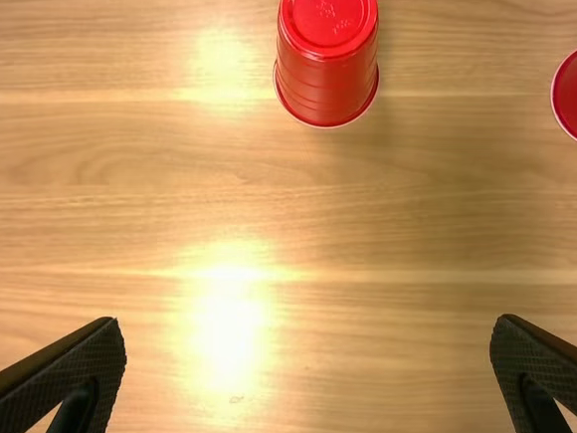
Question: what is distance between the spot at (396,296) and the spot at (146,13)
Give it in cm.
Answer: 34.5

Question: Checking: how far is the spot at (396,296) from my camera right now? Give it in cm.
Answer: 34.1

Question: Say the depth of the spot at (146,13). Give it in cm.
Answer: 35.9

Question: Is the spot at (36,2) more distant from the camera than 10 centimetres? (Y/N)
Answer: Y.

